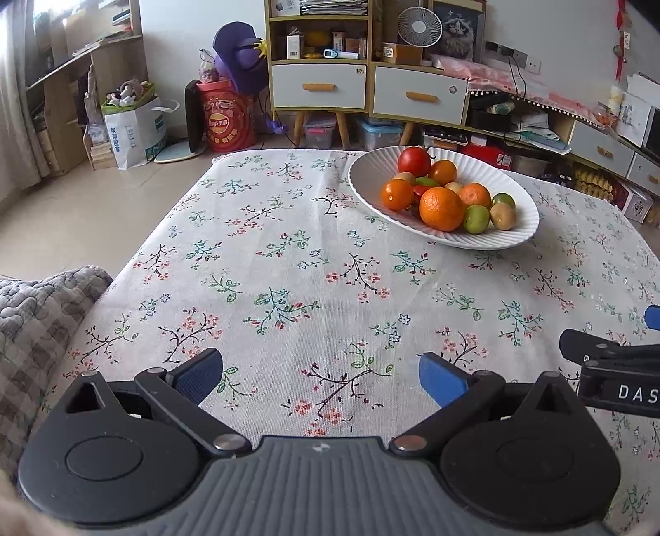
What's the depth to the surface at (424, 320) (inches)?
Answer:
8.9 inches
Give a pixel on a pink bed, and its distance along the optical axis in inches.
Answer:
Pink bed not visible
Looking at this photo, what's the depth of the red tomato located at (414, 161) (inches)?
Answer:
12.5 inches
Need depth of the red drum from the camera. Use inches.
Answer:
45.5 inches
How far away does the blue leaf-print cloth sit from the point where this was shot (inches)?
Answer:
Not in this picture
